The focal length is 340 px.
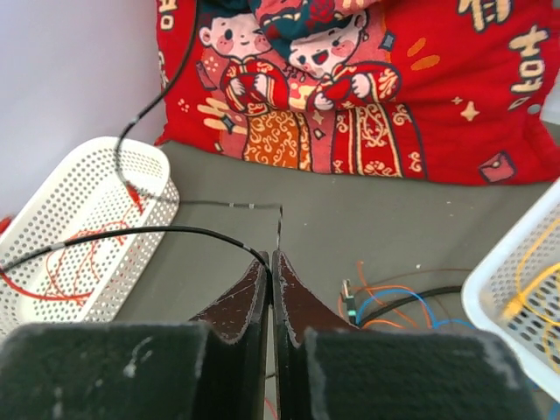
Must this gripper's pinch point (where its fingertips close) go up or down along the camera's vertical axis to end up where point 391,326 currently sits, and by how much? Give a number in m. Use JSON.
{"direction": "down", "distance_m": 0.120}

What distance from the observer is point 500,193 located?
47.2cm

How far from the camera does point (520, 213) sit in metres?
0.45

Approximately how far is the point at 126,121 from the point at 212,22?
282 mm

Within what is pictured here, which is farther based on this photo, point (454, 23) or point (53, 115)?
point (53, 115)

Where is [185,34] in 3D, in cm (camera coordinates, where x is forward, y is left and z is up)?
(54.9, 15.3, 28.8)

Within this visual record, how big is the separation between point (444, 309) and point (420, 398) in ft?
1.45

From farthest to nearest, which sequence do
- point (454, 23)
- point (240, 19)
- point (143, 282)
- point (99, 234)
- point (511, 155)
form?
point (99, 234)
point (143, 282)
point (240, 19)
point (511, 155)
point (454, 23)

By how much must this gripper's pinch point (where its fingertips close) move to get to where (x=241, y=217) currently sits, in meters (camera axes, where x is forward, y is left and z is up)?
(0.411, 0.059, 0.013)

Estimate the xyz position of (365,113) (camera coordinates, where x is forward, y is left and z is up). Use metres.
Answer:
(0.464, -0.116, 0.135)

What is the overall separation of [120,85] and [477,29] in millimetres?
583

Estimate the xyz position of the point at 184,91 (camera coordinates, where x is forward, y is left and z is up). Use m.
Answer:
(0.601, 0.168, 0.214)

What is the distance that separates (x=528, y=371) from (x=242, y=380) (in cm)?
33.4

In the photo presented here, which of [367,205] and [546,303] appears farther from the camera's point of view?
[367,205]

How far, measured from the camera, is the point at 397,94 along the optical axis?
40.0 centimetres

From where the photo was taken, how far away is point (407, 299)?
430mm

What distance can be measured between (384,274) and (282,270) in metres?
0.37

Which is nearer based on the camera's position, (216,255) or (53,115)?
(216,255)

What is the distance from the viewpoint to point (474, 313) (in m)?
0.32

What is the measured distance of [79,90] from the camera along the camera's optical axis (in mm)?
588

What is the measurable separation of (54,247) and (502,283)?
0.68m

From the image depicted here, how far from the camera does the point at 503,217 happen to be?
45.5 cm

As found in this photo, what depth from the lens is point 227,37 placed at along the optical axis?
51.0 centimetres

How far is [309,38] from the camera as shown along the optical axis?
1.441 feet

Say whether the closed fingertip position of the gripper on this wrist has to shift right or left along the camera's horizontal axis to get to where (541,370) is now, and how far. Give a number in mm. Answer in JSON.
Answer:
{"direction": "right", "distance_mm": 220}

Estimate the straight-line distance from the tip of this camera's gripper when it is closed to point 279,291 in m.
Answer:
0.05

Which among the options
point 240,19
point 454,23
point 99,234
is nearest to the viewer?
point 454,23
